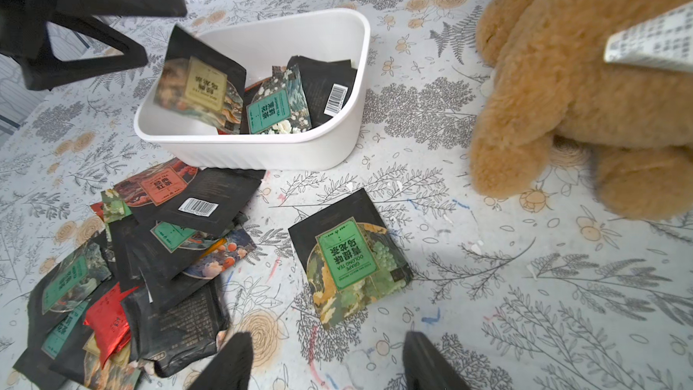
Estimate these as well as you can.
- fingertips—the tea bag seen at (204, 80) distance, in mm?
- 296 millimeters
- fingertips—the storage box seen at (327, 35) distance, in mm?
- 314 millimeters
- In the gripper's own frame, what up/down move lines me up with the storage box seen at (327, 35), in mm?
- 112 millimeters up
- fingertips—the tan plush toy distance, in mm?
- 170 millimeters
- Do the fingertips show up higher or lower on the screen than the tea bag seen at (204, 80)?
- lower
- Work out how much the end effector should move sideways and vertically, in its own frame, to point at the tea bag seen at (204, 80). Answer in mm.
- 141 millimeters left and 69 millimeters up
